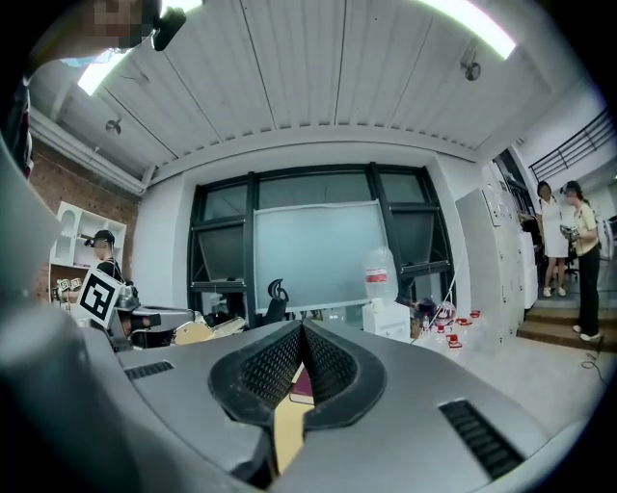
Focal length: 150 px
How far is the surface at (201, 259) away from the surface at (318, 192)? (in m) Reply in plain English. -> The segment joining the surface at (201, 259) and the surface at (318, 192) has a length of 1.86 m.
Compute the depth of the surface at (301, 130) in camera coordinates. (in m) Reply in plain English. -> The range from the camera to the surface at (301, 130) is 1.45 m.
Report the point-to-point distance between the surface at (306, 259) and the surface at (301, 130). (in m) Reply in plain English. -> Taking depth into account, the surface at (306, 259) and the surface at (301, 130) are 1.54 m apart.
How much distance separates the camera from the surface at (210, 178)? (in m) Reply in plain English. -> The surface at (210, 178) is at a depth of 1.73 m.
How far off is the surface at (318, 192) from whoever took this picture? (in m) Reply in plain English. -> The surface at (318, 192) appears at a camera distance of 1.86 m.
